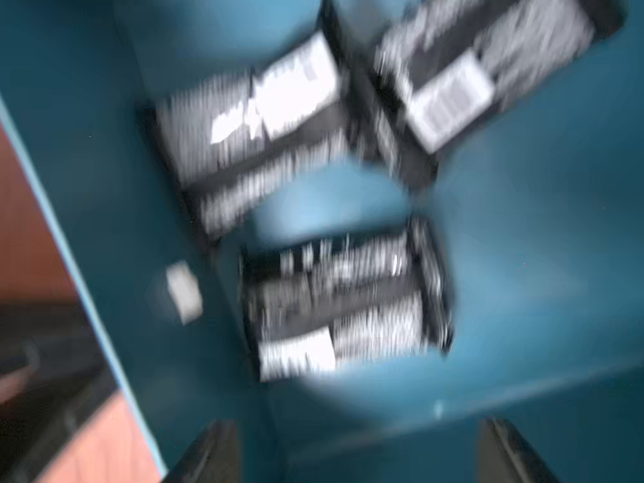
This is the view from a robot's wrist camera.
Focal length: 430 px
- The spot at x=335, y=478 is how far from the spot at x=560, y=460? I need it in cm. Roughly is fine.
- 9cm.
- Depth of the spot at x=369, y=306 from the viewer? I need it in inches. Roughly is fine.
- 6in.
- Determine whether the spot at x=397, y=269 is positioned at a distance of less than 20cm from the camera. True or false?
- True.
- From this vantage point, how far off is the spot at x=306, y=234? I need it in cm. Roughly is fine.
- 17cm.
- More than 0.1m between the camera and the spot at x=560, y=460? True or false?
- True.
